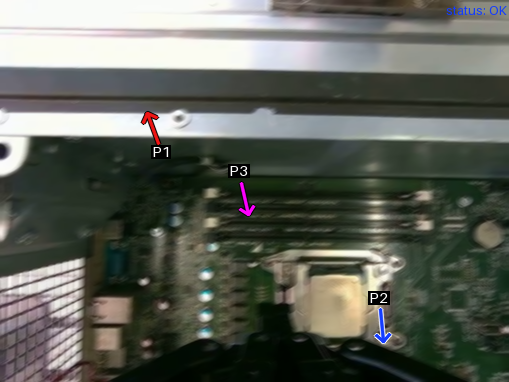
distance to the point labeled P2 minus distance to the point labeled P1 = 13 cm
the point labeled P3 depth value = 23 cm
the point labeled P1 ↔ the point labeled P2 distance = 22 cm
